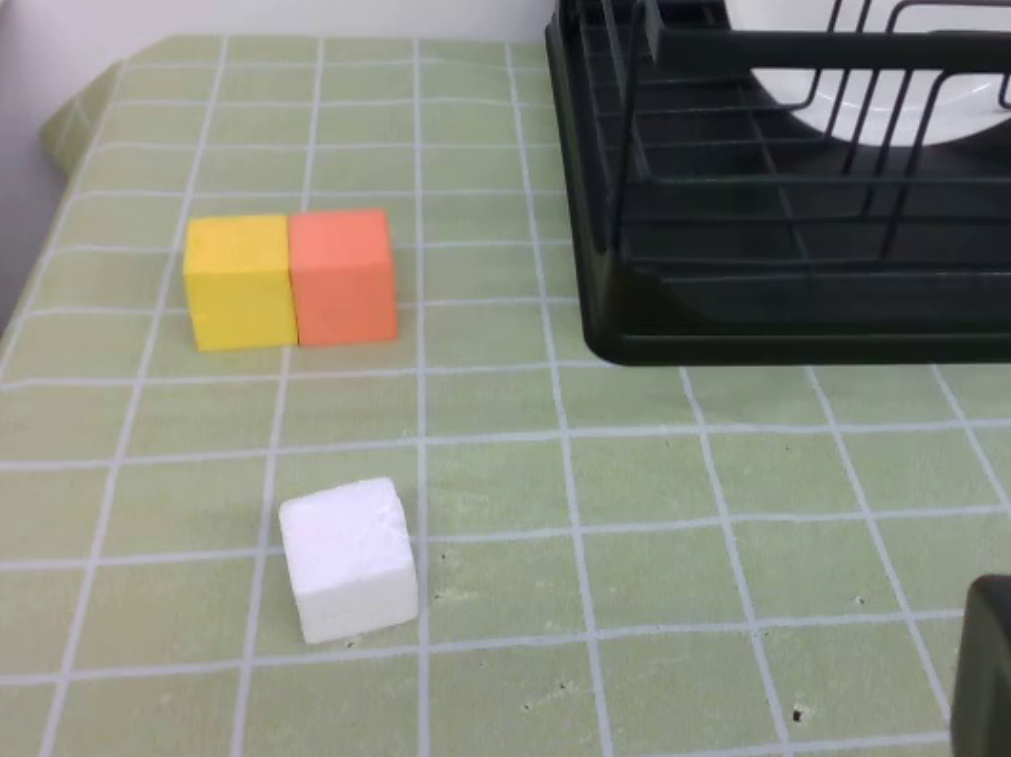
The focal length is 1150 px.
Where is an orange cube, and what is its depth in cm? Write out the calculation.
Position in the image: (340, 262)
Edges: (338, 212), (346, 342)
Size in pixels = √((346 - 338)² + (342 - 212)²) = 130 px
Actual size ≈ 4.9 cm
Depth = focal length · actual size / size in pixels = 1150 · 4.9 / 130 = 43.3 cm
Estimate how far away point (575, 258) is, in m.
0.484
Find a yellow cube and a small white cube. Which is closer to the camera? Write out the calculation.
Yellow cube: at (235, 265), depth ≈ 40.9 cm
Small white cube: at (346, 532), depth ≈ 32.4 cm
Compare the depths: 32.4 < 40.9
Closer to the camera: small white cube
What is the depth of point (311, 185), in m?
0.521
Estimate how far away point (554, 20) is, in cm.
64.1
